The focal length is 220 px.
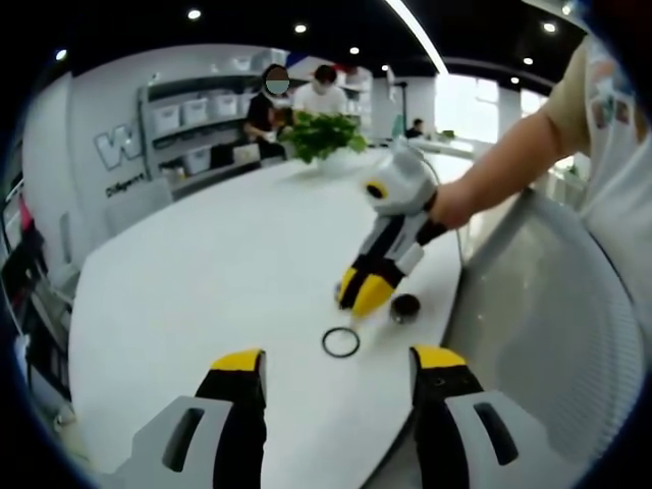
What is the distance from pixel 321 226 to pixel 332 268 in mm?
161

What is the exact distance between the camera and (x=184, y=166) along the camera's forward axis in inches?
69.10

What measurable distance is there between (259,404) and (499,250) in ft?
1.202

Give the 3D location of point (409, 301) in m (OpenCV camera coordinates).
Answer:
(0.098, 0.066, 0.267)

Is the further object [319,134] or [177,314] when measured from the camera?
[319,134]

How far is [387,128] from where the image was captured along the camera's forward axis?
415.6cm

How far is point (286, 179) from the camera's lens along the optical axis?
92.2 cm

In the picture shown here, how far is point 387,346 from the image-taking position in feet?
0.768

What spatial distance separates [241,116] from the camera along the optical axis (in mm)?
1739

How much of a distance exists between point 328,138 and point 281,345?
0.785 m

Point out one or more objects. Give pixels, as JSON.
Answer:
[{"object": "ring", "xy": [339, 341]}]

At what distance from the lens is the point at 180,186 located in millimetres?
1607

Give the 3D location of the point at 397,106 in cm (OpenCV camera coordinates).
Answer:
(137.2, -310.8, 378.3)

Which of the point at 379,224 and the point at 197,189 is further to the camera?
the point at 197,189

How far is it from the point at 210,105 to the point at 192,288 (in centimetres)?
214.4

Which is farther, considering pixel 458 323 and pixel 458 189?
pixel 458 323

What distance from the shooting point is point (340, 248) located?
16.54 inches

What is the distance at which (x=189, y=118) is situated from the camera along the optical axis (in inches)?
55.04
